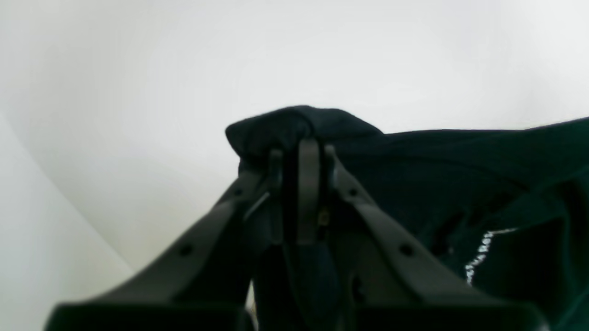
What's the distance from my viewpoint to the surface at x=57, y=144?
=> About 19 inches.
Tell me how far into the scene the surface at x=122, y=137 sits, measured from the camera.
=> About 20 inches.
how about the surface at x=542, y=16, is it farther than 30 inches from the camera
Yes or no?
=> No.
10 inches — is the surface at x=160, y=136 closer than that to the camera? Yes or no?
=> No.
